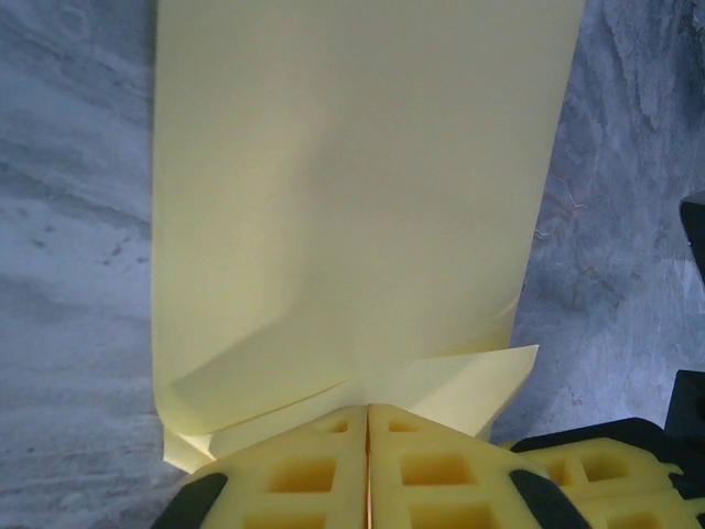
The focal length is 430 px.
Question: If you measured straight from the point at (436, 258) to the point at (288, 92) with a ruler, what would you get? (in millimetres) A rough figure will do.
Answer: about 52 millimetres

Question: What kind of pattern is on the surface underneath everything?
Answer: Streaky, marble-like veins

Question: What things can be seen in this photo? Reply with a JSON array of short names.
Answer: ["yellow paper", "grey marbled surface", "yellow and black gripper fingers"]

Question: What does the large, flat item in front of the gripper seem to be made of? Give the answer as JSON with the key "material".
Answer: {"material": "paper"}

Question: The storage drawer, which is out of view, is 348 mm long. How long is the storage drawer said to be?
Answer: The storage drawer is said to be 348 mm long.

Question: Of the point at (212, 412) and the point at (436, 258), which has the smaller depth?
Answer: the point at (212, 412)

